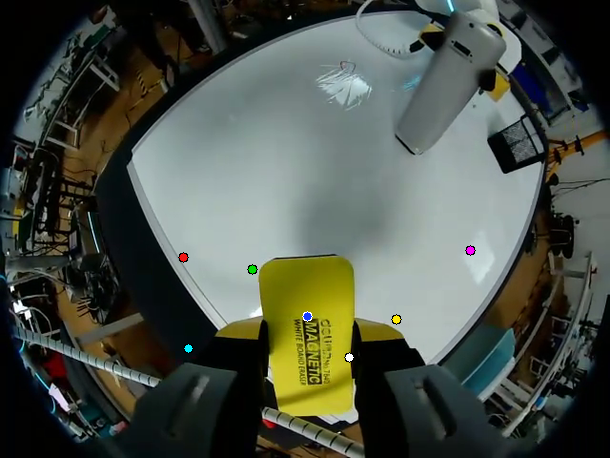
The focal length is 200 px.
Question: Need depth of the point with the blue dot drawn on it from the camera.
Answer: 9.4 centimetres

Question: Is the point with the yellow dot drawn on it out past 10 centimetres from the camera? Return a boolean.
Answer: true

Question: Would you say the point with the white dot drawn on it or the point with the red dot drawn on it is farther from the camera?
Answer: the point with the red dot drawn on it

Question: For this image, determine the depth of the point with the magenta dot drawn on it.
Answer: 21.8 centimetres

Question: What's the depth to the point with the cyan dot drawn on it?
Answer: 21.7 centimetres

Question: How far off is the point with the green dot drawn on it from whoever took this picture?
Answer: 22.0 centimetres

